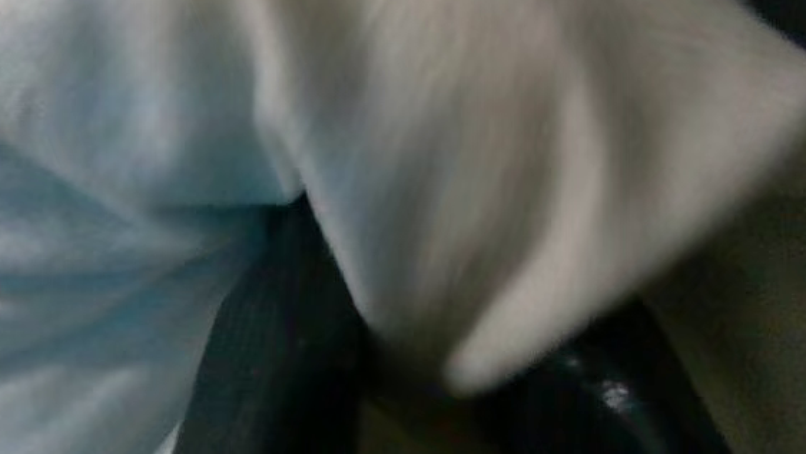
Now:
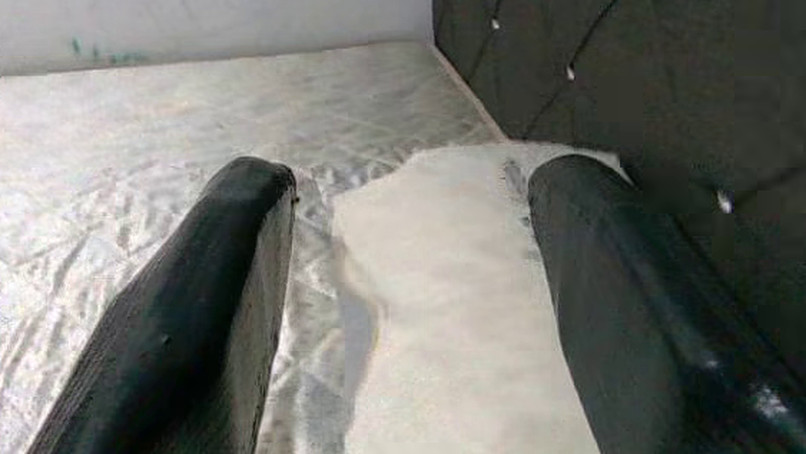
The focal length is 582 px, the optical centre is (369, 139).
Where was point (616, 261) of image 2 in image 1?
on the gripper
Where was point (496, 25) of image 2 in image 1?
out of view
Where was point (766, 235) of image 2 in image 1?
out of view
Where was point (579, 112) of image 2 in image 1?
out of view
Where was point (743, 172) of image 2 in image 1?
out of view
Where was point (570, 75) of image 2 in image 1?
out of view
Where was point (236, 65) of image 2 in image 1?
out of view
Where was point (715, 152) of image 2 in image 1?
out of view
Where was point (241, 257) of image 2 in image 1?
on the gripper
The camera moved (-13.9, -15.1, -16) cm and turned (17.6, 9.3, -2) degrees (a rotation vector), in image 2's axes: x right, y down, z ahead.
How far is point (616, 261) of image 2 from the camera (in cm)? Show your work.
Match in image 1: it moves with the camera, so can't triangulate
Estimated depth: about 7.4 cm
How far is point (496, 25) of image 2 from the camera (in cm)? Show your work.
Match in image 1: out of view, so can't triangulate
Estimated depth: about 95.5 cm
